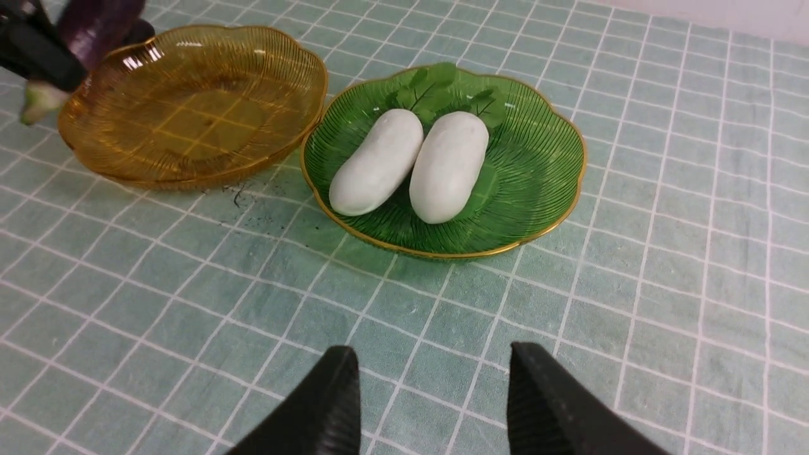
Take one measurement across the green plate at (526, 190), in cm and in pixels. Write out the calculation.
True size: about 24.8 cm
Edge pixels: (313, 130), (579, 195)
Size in pixels = sqrt((579 - 313)^2 + (195 - 130)^2) = 274 px
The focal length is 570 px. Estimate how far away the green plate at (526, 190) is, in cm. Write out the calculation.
Distance from the camera = focal length * true size / size in pixels = 570 * 24.8 / 274 = 51.6 cm
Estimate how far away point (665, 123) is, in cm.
60.4
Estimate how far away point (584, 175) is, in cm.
55.2
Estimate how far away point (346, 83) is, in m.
0.647
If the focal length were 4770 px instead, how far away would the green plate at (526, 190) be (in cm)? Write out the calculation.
Distance from the camera = focal length * true size / size in pixels = 4770 * 24.8 / 274 = 431.7 cm
